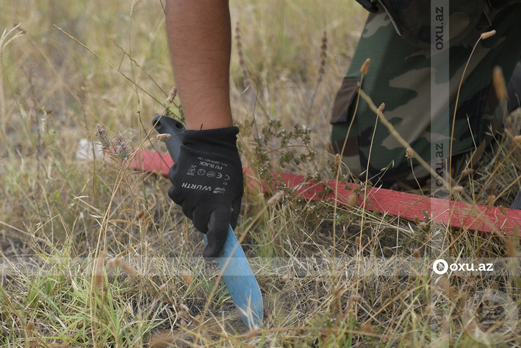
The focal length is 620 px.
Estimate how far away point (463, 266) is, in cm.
81.9
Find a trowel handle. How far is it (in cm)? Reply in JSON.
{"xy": [172, 130], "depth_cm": 89.7}
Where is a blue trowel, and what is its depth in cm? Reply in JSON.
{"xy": [230, 249], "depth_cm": 84.5}
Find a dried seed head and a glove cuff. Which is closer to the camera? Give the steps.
Dried seed head: at (241, 57), depth: about 112.1 cm
Glove cuff: at (212, 137), depth: about 85.4 cm
Depths: 85.4 < 112.1
Answer: glove cuff
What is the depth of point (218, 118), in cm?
86.6
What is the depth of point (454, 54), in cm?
102.0
